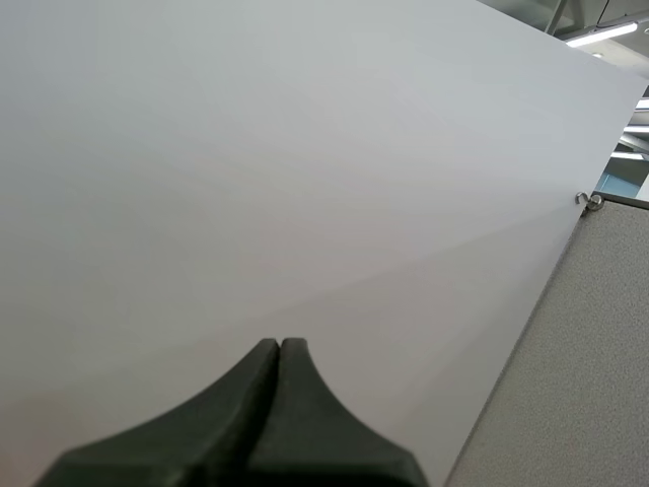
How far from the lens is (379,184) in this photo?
47.8cm

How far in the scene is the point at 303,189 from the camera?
1.533ft

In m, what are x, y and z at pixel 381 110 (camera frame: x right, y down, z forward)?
(0.063, -0.158, 0.450)

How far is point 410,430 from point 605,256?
0.367 metres

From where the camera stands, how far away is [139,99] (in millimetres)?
415

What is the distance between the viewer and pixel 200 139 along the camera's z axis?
43.4 centimetres

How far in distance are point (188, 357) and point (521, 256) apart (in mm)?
470

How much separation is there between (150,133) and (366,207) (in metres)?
0.259

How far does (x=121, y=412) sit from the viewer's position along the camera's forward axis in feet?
1.725

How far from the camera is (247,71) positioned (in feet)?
1.376

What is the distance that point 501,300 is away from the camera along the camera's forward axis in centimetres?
55.4

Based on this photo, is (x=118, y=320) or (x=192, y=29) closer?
(x=192, y=29)

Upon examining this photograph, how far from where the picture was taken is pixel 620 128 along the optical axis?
497 millimetres

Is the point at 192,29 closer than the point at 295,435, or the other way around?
the point at 295,435

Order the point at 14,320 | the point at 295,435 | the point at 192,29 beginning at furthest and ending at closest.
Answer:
the point at 14,320, the point at 192,29, the point at 295,435

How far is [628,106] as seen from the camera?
19.25 inches

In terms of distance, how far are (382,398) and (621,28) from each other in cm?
341.6

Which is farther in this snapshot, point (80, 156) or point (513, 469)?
point (513, 469)

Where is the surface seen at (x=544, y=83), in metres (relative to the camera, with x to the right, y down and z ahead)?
(0.260, -0.196, 0.466)

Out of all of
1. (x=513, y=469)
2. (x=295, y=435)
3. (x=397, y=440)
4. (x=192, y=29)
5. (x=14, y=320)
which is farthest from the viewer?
(x=397, y=440)

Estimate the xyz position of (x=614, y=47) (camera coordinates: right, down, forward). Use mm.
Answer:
(2523, -1763, 3425)

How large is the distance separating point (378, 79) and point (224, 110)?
0.572 feet

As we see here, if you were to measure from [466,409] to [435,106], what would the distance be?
0.450 metres
